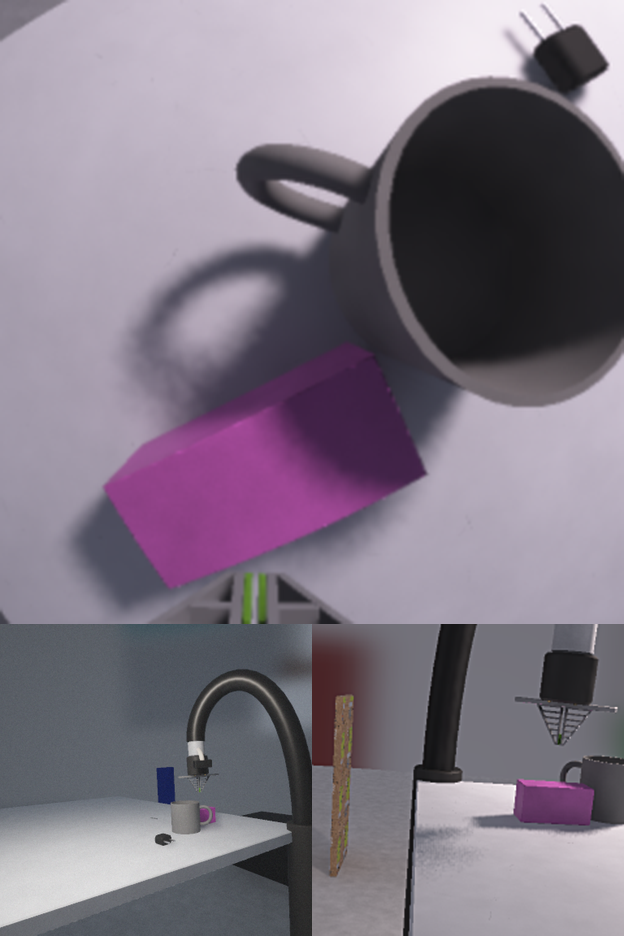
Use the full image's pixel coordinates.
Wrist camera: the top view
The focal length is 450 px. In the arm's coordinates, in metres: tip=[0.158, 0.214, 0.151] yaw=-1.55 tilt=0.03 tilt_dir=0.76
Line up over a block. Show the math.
Block: pixel (267, 466)
Going straight down, the gripper lands at: (261, 485)
Error right in the picture ≈ 0.001 m
Error up in the picture ≈ 0.007 m
Picture right, in the arm's axes = (cos(yaw), sin(yaw)) = (cos(-1.55), sin(-1.55)) = (0.021, -1.000)
Picture up, in the arm's axes = (-sin(yaw), cos(yaw)) = (1.000, 0.021)
Move = error right * picture right + error up * picture up = 0.001 * (0.021, -1.000) + 0.007 * (1.000, 0.021) = (0.007, -0.001) m
Target = tip + move = (0.158, 0.214) + (0.007, -0.001) = (0.165, 0.213) m
Length of the move = sqrt(0.007^2 + (-0.001)^2) = 0.007 m
Lined up to begin with (within 0.02 m)? 0.007 < 0.02, so yes
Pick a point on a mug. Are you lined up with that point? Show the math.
Mug: pixel (481, 239)
Going straight down, the gripper lands at: (261, 485)
Error right in the picture ≈ 0.090 m
Error up in the picture ≈ 0.086 m
Picture right, in the arm's axes = (cos(yaw), sin(yaw)) = (cos(-1.55), sin(-1.55)) = (0.021, -1.000)
Picture up, in the arm's axes = (-sin(yaw), cos(yaw)) = (1.000, 0.021)
Move = error right * picture right + error up * picture up = 0.090 * (0.021, -1.000) + 0.086 * (1.000, 0.021) = (0.088, -0.088) m
Target = tip + move = (0.158, 0.214) + (0.088, -0.088) = (0.246, 0.126) m
Length of the move = sqrt(0.088^2 + (-0.088)^2) = 0.124 m
Lined up (within 0.02 m)? 0.124 >= 0.02, so no
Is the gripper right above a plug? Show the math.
Plug: pixel (566, 54)
Going straight down, the gripper lands at: (261, 485)
Error right in the picture ≈ 0.137 m
Error up in the picture ≈ 0.179 m
Picture right, in the arm's axes = (cos(yaw), sin(yaw)) = (cos(-1.55), sin(-1.55)) = (0.021, -1.000)
Picture up, in the arm's axes = (-sin(yaw), cos(yaw)) = (1.000, 0.021)
Move = error right * picture right + error up * picture up = 0.137 * (0.021, -1.000) + 0.179 * (1.000, 0.021) = (0.182, -0.133) m
Target = tip + move = (0.158, 0.214) + (0.182, -0.133) = (0.340, 0.081) m
Length of the move = sqrt(0.182^2 + (-0.133)^2) = 0.225 m
Lined up (within 0.02 m)? 0.225 >= 0.02, so no
